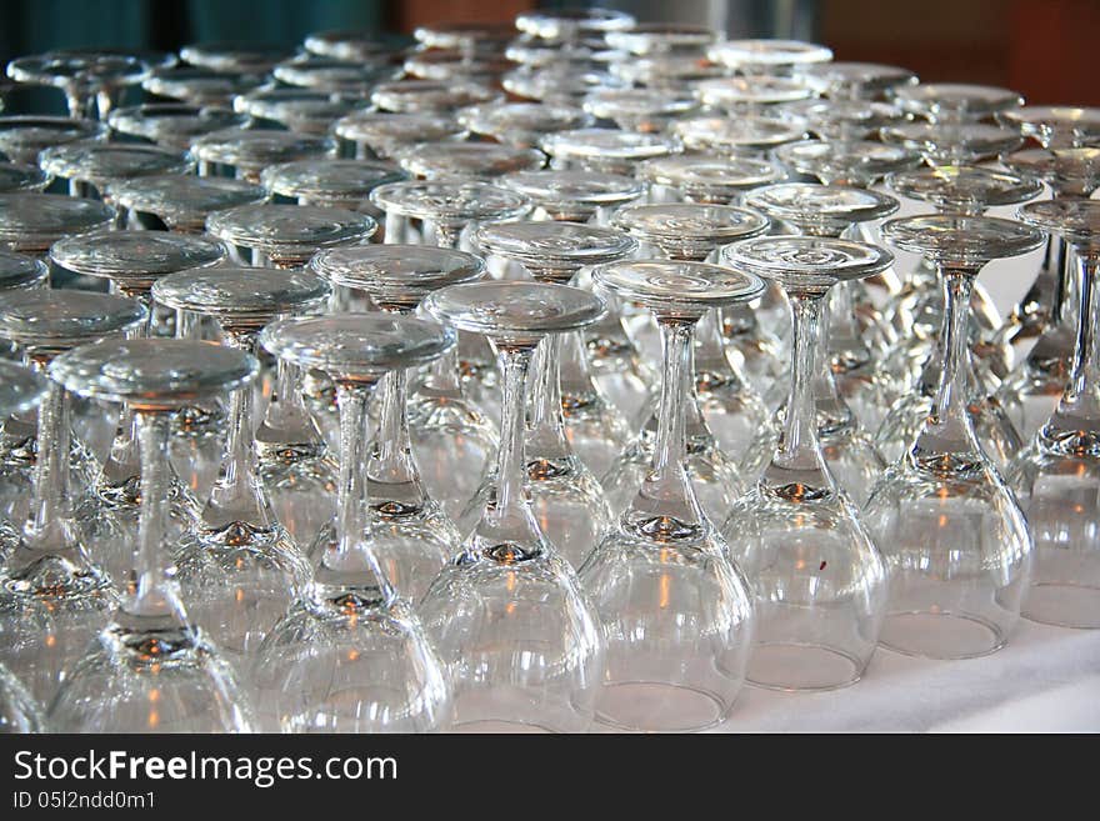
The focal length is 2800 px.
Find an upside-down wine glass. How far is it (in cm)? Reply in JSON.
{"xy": [805, 499], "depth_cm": 110.6}
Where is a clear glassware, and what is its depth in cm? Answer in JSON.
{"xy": [669, 541], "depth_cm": 106.4}
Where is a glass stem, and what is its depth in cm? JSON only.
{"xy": [354, 500], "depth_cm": 97.7}
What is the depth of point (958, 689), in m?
1.085
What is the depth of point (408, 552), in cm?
110.4
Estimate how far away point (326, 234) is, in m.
1.112
